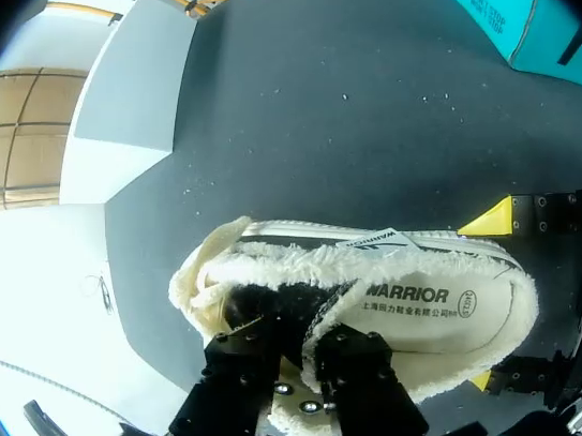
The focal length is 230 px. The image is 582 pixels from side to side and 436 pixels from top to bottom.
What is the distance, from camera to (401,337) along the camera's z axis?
0.11 m

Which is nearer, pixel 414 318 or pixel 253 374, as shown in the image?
pixel 253 374

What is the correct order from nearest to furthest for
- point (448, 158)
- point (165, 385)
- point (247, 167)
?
point (448, 158) < point (247, 167) < point (165, 385)

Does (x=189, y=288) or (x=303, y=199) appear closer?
(x=189, y=288)

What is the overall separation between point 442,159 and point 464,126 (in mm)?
32

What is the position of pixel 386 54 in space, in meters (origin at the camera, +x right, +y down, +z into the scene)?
(0.074, -0.135, 0.135)

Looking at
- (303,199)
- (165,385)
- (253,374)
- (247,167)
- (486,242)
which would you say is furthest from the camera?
(165,385)

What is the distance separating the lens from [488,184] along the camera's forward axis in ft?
0.34

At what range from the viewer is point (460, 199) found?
0.379 ft

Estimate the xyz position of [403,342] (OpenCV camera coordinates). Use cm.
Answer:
(6.8, 7.4, 10.9)

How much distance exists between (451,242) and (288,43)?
0.736 feet

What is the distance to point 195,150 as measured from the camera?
0.23 metres

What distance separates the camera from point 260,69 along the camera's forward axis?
0.19m

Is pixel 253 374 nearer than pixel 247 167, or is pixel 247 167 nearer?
pixel 253 374

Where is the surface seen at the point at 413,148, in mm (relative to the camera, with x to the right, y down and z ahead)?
(81, -48, 131)

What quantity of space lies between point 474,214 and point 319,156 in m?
0.12

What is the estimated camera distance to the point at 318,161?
16.4 cm

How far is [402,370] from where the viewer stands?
0.304ft

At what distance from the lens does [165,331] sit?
0.28 meters

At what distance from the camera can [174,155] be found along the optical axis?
25.7 centimetres

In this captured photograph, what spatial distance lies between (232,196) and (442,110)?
0.19 m

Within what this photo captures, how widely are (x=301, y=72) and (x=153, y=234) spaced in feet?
0.92

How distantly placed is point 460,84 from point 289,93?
0.462 ft
